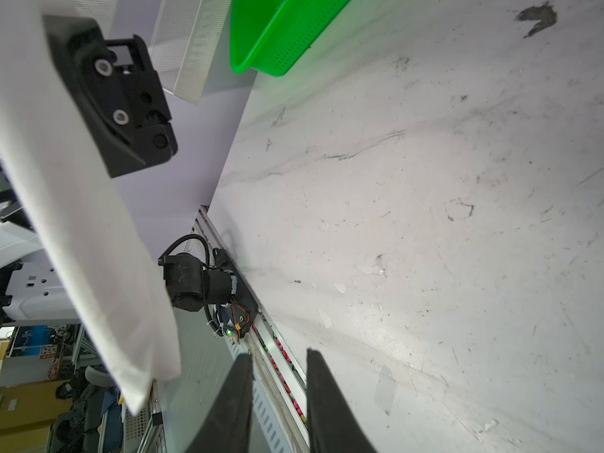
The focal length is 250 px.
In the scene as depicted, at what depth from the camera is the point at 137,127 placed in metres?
0.132

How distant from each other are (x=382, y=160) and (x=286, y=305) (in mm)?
242

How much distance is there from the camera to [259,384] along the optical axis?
41.5 cm

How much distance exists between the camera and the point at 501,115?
25.0 centimetres

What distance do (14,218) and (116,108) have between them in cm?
19.3

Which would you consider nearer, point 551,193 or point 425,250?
point 551,193

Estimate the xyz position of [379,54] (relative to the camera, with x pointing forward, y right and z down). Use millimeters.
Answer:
(359, 104, -224)

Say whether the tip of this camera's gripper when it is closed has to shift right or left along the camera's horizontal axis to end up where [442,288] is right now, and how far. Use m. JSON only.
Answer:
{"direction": "right", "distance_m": 0.143}

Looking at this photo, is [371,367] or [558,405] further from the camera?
[371,367]

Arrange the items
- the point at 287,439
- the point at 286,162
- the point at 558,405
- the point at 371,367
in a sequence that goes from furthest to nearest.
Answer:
the point at 286,162, the point at 287,439, the point at 371,367, the point at 558,405

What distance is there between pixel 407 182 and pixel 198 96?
1.405ft

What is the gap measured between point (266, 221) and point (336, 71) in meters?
0.267

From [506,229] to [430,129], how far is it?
0.121 meters

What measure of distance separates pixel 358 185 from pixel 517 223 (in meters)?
0.164

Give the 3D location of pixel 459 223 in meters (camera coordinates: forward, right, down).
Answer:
(0.259, 0.147, -0.003)

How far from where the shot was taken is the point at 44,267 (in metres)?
0.328

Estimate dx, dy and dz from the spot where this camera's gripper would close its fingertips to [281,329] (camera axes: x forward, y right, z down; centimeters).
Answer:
(30.8, -2.4, 10.3)

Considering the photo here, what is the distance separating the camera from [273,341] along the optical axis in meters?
0.414

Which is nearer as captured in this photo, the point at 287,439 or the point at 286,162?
the point at 287,439

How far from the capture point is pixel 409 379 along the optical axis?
0.266 meters

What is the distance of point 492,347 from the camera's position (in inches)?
8.99

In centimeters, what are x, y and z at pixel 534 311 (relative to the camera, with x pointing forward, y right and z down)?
(21.5, 17.4, 6.0)

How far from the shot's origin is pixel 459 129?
0.894 feet

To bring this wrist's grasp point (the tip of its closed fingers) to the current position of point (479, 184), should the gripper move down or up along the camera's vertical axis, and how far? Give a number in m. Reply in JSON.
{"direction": "up", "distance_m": 0.085}

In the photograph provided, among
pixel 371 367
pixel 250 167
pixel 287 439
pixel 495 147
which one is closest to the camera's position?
pixel 495 147

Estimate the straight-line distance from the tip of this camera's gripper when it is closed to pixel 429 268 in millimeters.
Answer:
222

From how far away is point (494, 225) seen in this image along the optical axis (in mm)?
240
